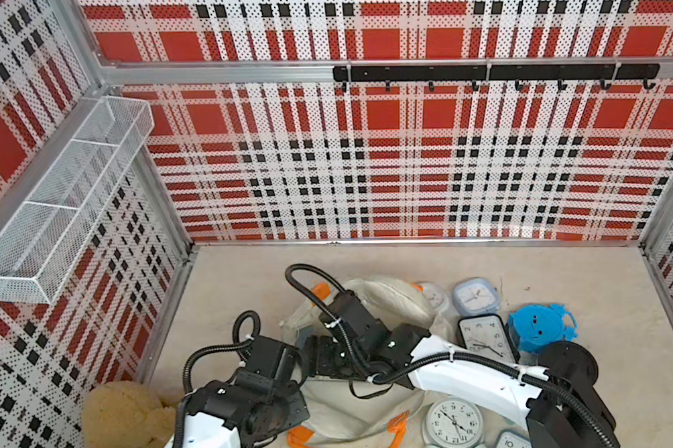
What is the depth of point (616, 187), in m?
1.156
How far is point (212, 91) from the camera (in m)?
0.952
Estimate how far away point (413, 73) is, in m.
0.897
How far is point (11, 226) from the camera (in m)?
0.668
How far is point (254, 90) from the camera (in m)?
0.961
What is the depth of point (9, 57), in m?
0.720
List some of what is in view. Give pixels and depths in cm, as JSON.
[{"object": "white wire mesh shelf", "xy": [34, 260], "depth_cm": 69.4}]
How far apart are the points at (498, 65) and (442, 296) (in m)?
0.475
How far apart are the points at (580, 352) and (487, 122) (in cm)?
51.0
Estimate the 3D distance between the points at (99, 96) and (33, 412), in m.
0.556
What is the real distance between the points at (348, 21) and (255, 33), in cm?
16.7
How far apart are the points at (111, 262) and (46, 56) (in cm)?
37.1
